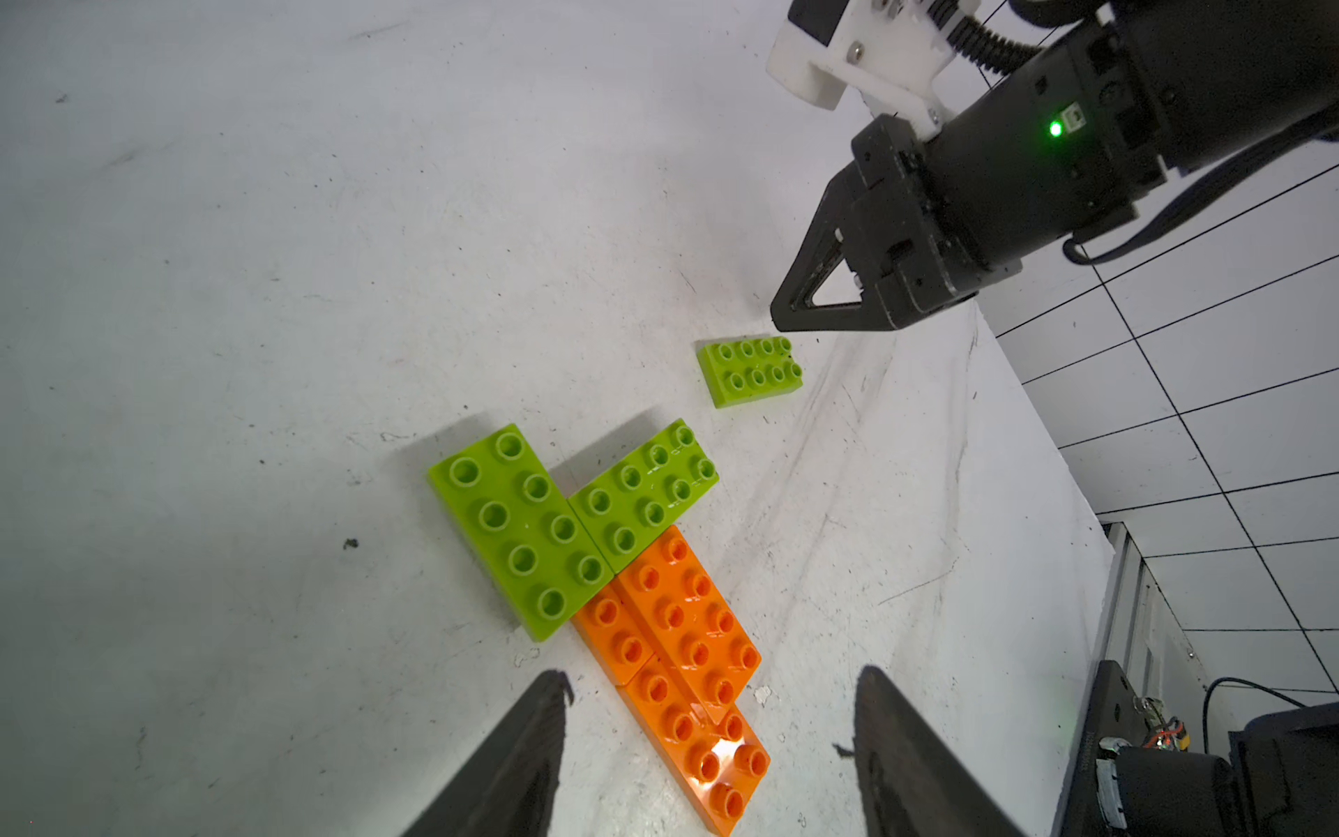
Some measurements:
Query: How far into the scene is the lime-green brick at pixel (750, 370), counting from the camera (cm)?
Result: 25.6
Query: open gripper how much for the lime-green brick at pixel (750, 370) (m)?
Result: 0.033
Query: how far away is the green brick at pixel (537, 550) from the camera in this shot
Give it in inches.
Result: 6.1
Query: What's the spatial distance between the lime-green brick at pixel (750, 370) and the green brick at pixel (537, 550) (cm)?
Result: 14.6
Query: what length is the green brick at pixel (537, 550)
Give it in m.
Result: 0.062
